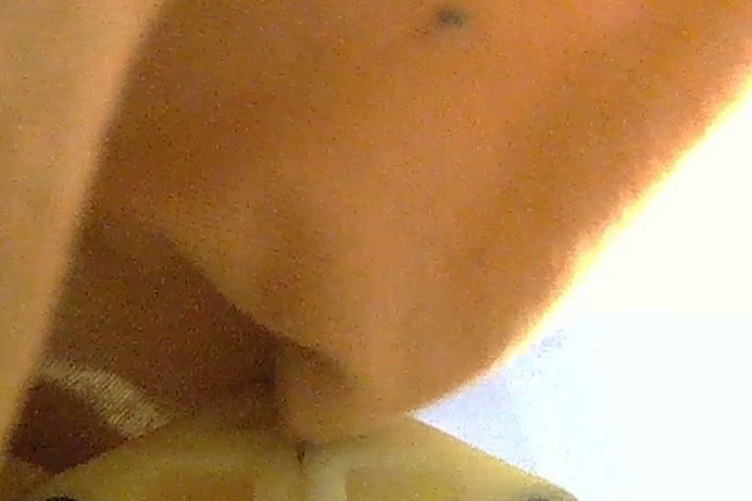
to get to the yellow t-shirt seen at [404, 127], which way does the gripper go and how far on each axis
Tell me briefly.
1.0 centimetres right, 4.3 centimetres up and 0.3 centimetres back, gripper frame.
